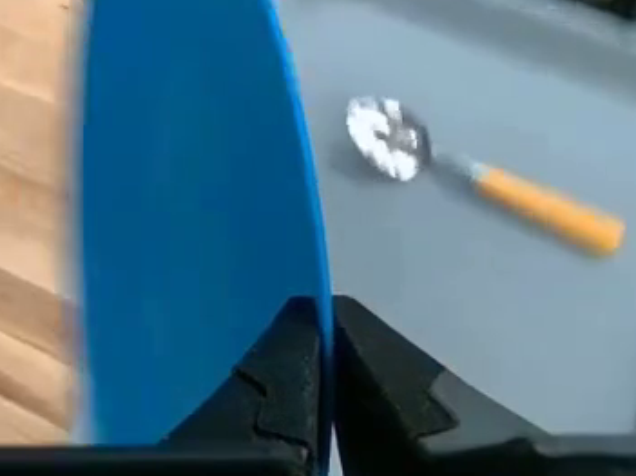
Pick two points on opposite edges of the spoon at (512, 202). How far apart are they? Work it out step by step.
Physical span ≈ 19.4 cm
Endpoints: (347, 114), (607, 253)
Apparent span = sqrt((607 - 347)^2 + (253 - 114)^2) = 295 px
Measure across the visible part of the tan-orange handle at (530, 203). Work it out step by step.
Physical span ≈ 9.8 cm
Endpoints: (476, 180), (619, 241)
Apparent span = sqrt((619 - 476)^2 + (241 - 180)^2) = 155 px
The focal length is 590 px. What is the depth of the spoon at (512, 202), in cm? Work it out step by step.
Depth = focal length * physical span / apparent span = 590 * 19.4 / 295 = 38.8 cm
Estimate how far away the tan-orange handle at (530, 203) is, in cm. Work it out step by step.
Depth = focal length * physical span / apparent span = 590 * 9.8 / 155 = 37.3 cm
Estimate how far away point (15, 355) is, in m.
0.448
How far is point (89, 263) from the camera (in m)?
0.194
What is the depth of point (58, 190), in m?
0.458
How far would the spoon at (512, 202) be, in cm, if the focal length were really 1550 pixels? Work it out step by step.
Depth = focal length * physical span / apparent span = 1550 * 19.4 / 295 = 101.9 cm
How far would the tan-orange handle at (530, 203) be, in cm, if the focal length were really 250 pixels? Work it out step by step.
Depth = focal length * physical span / apparent span = 250 * 9.8 / 155 = 15.8 cm
